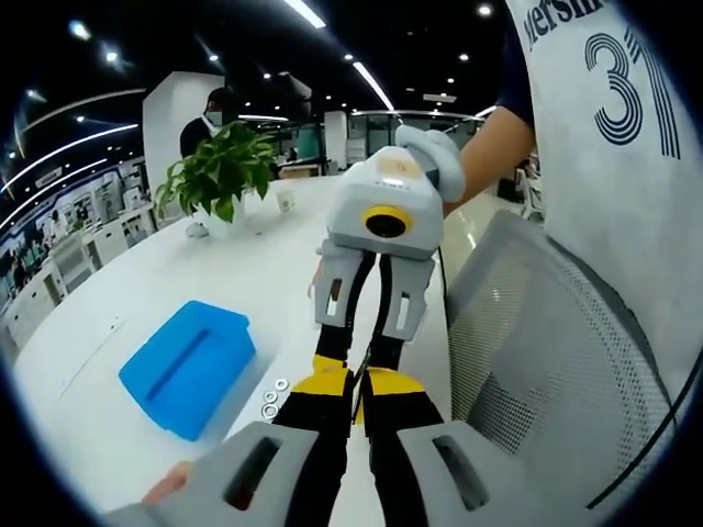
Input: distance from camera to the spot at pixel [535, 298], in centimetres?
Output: 18.8 cm
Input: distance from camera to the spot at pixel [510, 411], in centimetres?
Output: 16.4 cm
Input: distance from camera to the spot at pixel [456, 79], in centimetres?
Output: 321.0 cm
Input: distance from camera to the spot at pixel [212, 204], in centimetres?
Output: 52.4 cm
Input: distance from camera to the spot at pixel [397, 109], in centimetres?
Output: 515.9 cm
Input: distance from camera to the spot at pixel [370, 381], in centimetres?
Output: 9.9 cm
